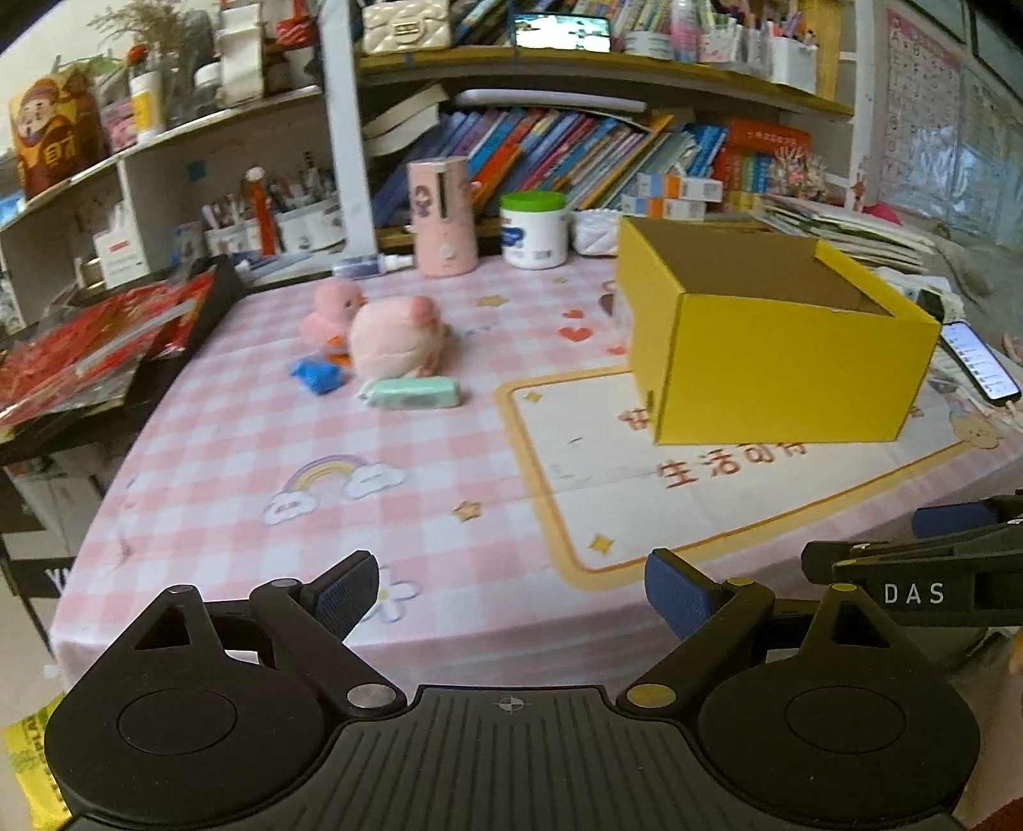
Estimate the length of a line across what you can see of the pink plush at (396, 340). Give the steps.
Physical size ≈ 6.7 cm
Edges: (391, 297), (401, 377)
Size in the image = √((401 − 391)² + (377 − 297)²) = 81 px
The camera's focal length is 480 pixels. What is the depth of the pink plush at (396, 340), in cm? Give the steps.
Distance = focal length × physical size ÷ size in the image = 480 × 6.7 ÷ 81 = 39.7 cm
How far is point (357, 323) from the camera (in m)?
0.373
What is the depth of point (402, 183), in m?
0.680
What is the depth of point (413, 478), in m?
0.325
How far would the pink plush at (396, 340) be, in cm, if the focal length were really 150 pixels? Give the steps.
Distance = focal length × physical size ÷ size in the image = 150 × 6.7 ÷ 81 = 12.4 cm
